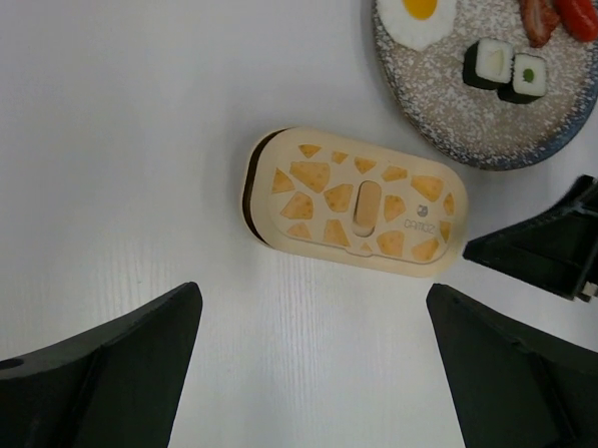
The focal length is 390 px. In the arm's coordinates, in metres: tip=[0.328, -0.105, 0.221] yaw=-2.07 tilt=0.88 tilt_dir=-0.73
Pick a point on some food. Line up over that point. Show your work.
Food: pixel (507, 69)
Where the gripper would land: (255, 261)
Error right in the image ~ 0.238 m
Error up in the image ~ 0.190 m
Image right, in the arm's axes = (cos(yaw), sin(yaw)) = (cos(-2.07), sin(-2.07)) = (-0.479, -0.878)
Image up, in the arm's axes = (-sin(yaw), cos(yaw)) = (0.878, -0.479)
Move = error right * image right + error up * image up = 0.238 * (-0.479, -0.878) + 0.190 * (0.878, -0.479) = (0.053, -0.300) m
Goal = tip + move = (0.328, -0.105) + (0.053, -0.300) = (0.381, -0.405) m
Distance to move = sqrt(0.053**2 + (-0.300)**2) = 0.305 m
Lined up before moving (within 0.02 m)? 0.305 >= 0.02, so no
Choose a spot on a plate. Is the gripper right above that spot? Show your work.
Plate: pixel (451, 115)
Where the gripper would land: (255, 261)
Error right in the image ~ 0.191 m
Error up in the image ~ 0.147 m
Image right, in the arm's axes = (cos(yaw), sin(yaw)) = (cos(-2.07), sin(-2.07)) = (-0.479, -0.878)
Image up, in the arm's axes = (-sin(yaw), cos(yaw)) = (0.878, -0.479)
Move = error right * image right + error up * image up = 0.191 * (-0.479, -0.878) + 0.147 * (0.878, -0.479) = (0.038, -0.238) m
Goal = tip + move = (0.328, -0.105) + (0.038, -0.238) = (0.366, -0.343) m
Distance to move = sqrt(0.038**2 + (-0.238)**2) = 0.241 m
Lined up (within 0.02 m)? 0.241 >= 0.02, so no
